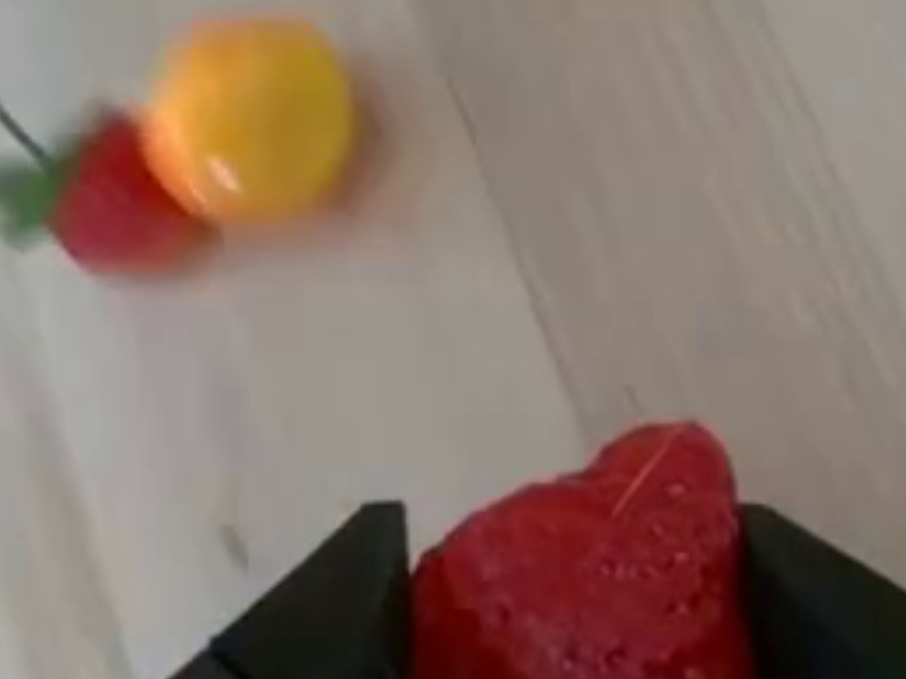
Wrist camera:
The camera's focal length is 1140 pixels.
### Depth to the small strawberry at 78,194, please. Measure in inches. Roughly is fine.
Close to 7 in.

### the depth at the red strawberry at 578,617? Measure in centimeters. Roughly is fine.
Roughly 9 cm from the viewpoint.

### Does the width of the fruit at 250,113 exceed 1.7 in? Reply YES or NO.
NO

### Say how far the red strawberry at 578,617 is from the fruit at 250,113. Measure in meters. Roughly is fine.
Straight line: 0.10 m.

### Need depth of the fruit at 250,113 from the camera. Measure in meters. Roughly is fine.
Depth: 0.16 m.

